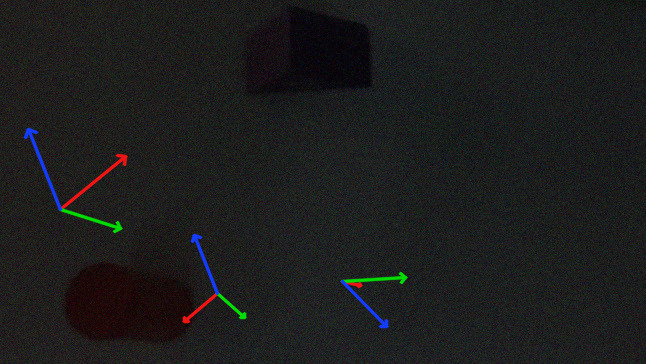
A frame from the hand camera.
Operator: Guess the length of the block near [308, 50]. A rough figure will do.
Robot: 2 inches
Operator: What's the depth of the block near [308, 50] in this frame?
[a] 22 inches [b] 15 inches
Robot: b
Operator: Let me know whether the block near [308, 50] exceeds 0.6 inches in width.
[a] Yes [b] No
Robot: a
